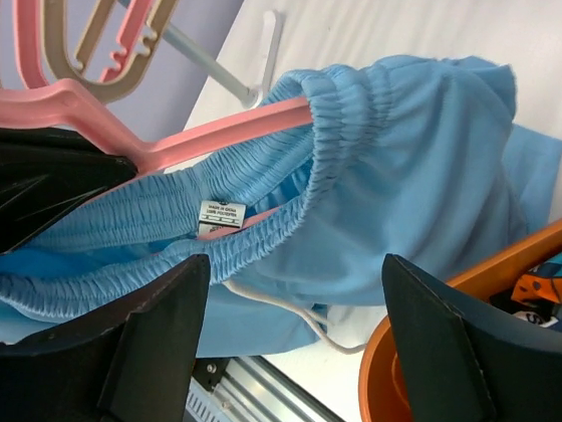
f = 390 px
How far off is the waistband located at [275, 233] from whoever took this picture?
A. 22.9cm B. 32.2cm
A. 22.9cm
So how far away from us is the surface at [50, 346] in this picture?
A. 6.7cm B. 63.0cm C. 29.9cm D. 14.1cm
A. 6.7cm
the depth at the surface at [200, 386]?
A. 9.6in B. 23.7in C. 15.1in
B. 23.7in
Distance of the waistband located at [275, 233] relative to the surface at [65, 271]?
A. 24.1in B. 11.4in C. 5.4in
C. 5.4in
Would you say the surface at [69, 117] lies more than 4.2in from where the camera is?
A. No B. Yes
B. Yes
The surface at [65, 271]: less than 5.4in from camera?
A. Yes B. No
B. No
